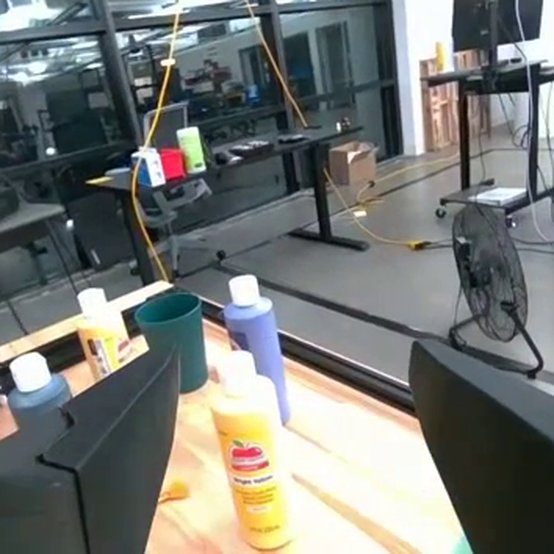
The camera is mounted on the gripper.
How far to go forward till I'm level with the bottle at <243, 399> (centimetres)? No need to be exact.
21 cm ahead.

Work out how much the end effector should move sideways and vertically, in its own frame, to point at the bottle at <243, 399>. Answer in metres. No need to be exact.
The gripper should go 0.02 m left and 0.16 m down.

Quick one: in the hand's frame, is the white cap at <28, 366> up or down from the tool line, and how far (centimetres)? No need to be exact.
Move the gripper 17 cm down.

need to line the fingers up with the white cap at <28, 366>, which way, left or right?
Pretty sure it's left.

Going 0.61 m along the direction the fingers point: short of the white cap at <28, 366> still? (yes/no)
No

